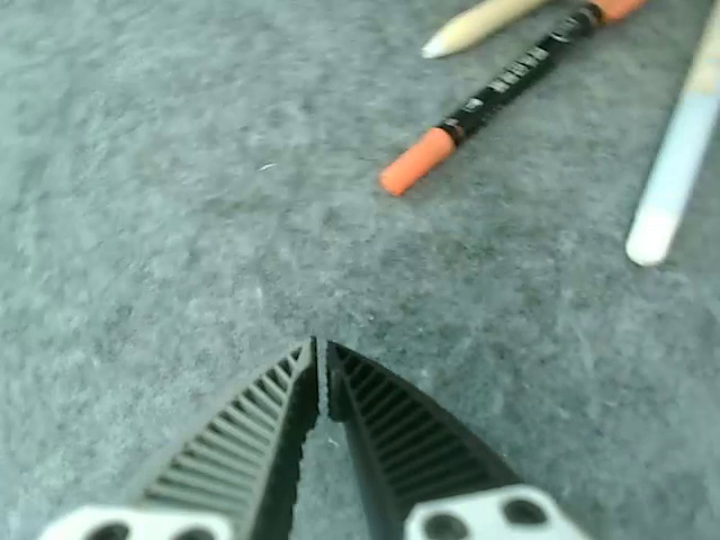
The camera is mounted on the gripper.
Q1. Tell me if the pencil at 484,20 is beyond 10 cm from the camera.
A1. yes

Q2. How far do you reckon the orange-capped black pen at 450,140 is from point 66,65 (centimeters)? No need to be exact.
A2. 12 cm

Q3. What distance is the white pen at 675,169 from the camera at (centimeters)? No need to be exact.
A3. 15 cm

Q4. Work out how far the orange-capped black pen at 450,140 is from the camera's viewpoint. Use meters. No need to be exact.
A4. 0.15 m

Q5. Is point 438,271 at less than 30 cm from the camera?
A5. yes

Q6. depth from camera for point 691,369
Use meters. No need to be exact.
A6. 0.14 m

